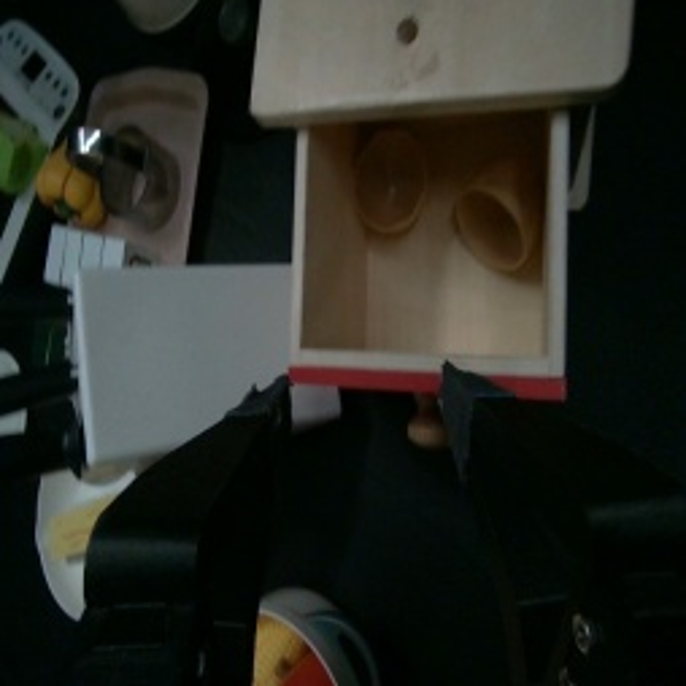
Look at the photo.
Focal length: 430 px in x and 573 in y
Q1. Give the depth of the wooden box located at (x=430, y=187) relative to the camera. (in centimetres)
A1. 22.0 centimeters

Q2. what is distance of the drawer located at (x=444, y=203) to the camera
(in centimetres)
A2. 21.8 centimeters

